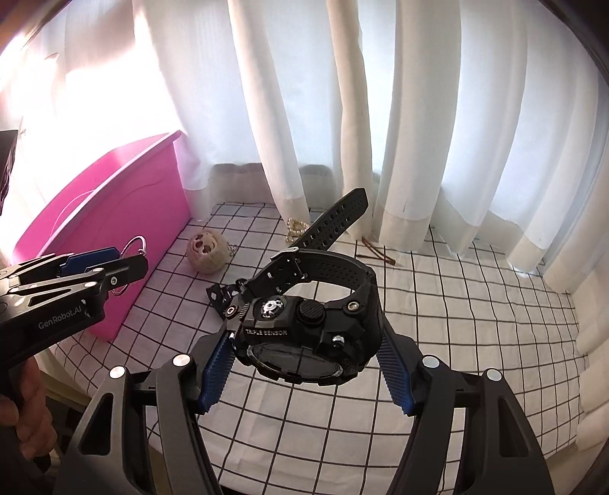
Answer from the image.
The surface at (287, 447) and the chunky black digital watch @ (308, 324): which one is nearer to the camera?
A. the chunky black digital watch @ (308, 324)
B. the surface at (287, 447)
A
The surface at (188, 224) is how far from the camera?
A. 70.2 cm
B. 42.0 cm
B
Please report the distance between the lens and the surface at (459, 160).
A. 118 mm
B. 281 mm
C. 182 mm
B
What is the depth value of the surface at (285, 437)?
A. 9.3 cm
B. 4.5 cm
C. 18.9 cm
C
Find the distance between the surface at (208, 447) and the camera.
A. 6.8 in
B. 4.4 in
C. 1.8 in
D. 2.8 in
A
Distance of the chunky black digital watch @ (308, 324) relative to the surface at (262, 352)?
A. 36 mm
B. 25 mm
B
